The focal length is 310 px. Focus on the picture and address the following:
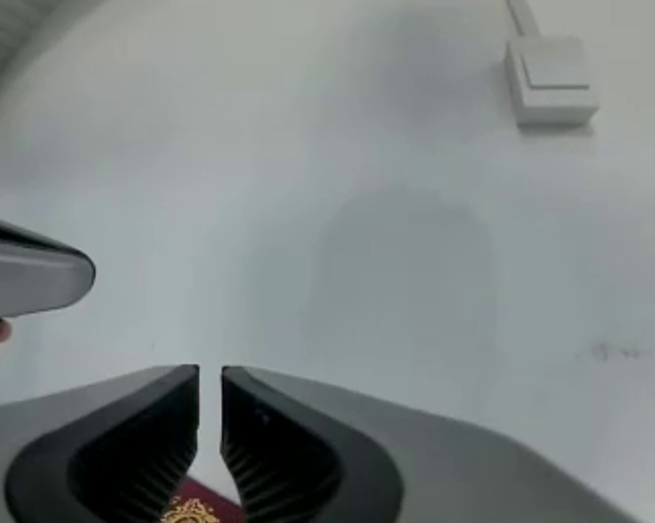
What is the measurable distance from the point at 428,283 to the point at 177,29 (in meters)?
0.67

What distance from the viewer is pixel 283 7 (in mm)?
410

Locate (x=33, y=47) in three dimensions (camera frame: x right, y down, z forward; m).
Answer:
(-1.553, -1.202, 0.920)

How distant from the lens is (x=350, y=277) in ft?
1.18

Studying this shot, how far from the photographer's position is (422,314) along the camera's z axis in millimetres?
334

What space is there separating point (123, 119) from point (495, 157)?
0.68 metres

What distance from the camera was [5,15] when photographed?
2.623ft

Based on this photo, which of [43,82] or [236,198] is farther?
[43,82]

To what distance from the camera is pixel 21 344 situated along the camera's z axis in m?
0.60

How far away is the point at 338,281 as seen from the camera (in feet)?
1.19

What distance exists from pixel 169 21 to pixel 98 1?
2.138 ft

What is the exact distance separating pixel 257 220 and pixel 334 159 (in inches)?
5.02

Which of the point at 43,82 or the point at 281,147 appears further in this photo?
the point at 43,82

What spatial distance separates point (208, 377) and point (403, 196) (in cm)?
34.4

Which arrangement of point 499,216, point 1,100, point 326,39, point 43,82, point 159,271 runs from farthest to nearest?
1. point 1,100
2. point 43,82
3. point 159,271
4. point 326,39
5. point 499,216

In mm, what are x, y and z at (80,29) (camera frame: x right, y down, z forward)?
(-859, -876, 689)

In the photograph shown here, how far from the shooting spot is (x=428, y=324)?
1.087 ft

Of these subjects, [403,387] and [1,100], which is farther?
[1,100]

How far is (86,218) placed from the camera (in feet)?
1.75

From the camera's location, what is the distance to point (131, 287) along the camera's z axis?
0.47 metres

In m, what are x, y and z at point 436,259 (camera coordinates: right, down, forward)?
(0.113, -0.001, 0.334)

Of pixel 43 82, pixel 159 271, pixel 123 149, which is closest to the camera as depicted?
pixel 159 271

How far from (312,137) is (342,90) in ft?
0.24
